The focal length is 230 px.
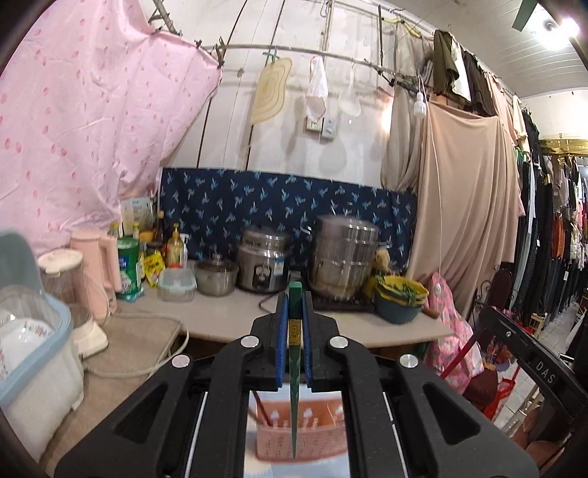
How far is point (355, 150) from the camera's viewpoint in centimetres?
126.0

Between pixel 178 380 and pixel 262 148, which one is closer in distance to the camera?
pixel 178 380

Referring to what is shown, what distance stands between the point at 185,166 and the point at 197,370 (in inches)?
51.65

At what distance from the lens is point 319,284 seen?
91.3 cm

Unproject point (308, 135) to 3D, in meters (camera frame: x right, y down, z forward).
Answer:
(0.079, -0.592, 1.209)

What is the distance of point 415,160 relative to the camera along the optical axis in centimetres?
112.4

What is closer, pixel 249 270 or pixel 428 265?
pixel 249 270

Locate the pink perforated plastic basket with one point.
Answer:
[312, 437]

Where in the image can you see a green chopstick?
(294, 385)

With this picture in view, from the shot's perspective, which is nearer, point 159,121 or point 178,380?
point 178,380

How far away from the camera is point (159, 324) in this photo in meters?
0.540

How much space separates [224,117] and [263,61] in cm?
45.3

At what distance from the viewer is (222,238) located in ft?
3.857

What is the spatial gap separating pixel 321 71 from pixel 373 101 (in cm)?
47.5

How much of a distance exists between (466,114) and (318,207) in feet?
3.779

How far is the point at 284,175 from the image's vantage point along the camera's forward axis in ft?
3.672

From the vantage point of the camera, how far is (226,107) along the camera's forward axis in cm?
111.4

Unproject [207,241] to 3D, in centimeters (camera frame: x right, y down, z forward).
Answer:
(-48.2, 2.0, 118.5)

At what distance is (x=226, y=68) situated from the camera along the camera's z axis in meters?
1.050
